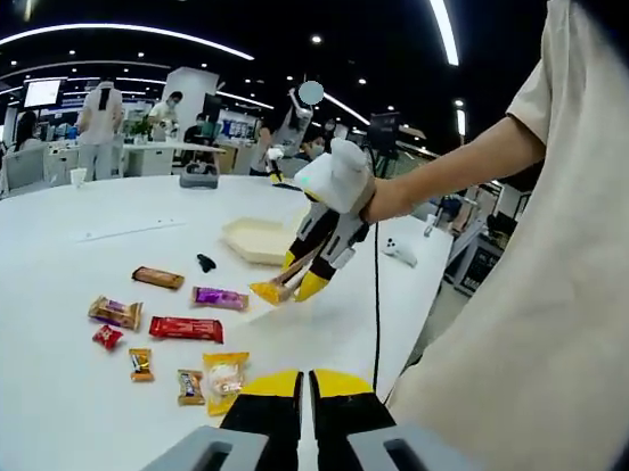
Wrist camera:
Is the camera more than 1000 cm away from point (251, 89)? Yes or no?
no

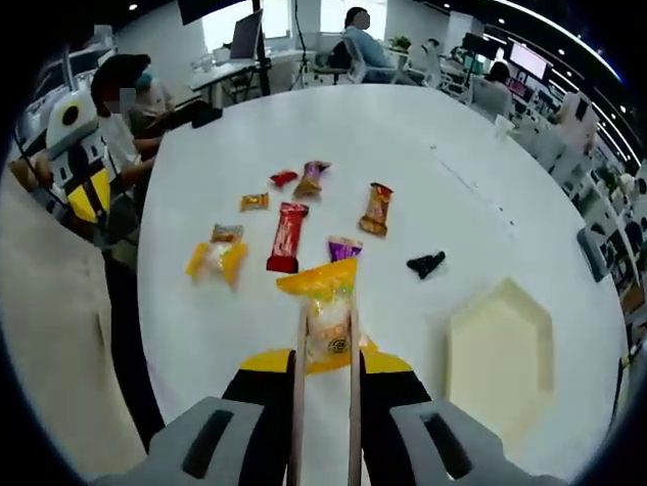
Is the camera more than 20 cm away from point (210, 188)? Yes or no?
yes

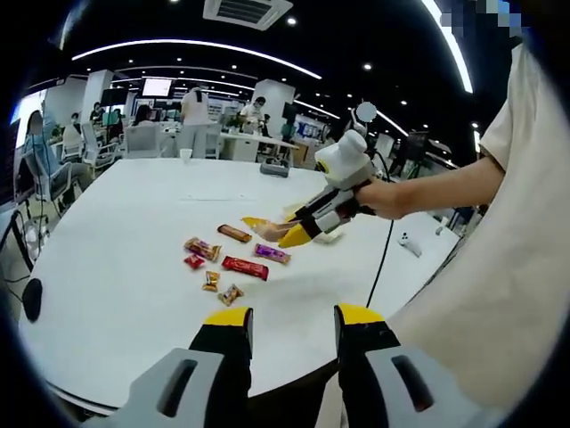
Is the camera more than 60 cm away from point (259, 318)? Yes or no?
no

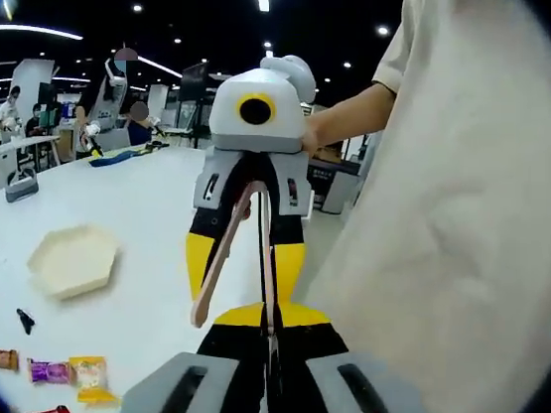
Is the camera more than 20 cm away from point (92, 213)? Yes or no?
yes

